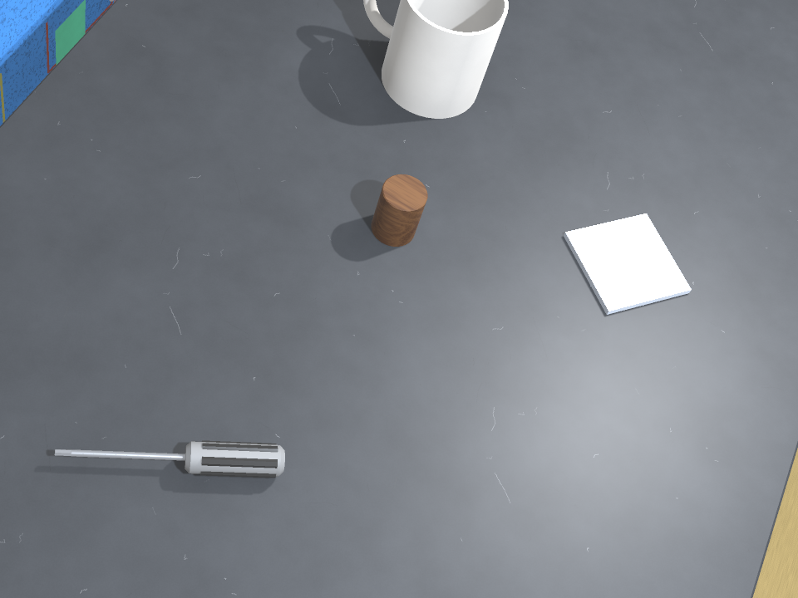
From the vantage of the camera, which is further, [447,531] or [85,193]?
[85,193]

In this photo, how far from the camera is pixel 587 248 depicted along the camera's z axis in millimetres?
990

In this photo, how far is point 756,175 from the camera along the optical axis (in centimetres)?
107.6

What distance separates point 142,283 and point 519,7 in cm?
43.9

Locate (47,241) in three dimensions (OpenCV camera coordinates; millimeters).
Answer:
(-244, -40, 903)

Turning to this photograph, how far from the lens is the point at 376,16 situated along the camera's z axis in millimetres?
1044

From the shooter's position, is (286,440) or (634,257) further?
(634,257)

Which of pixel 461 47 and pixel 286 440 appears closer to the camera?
pixel 286 440

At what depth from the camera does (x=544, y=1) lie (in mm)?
1140

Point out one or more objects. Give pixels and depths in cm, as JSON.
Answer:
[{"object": "tile", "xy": [627, 263], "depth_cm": 99.0}, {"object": "screwdriver", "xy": [211, 458], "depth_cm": 81.6}]

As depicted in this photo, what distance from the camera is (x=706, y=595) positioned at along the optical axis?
85.6 cm

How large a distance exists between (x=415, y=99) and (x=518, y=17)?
0.522 ft

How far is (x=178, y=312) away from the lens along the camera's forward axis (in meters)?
0.89

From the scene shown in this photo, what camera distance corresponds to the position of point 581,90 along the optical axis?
108.9cm

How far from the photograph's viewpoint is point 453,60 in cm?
98.3

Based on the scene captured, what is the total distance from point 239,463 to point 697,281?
0.40m

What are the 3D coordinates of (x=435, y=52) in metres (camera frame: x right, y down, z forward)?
(0.027, -0.186, 0.979)

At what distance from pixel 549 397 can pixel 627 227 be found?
0.563 ft
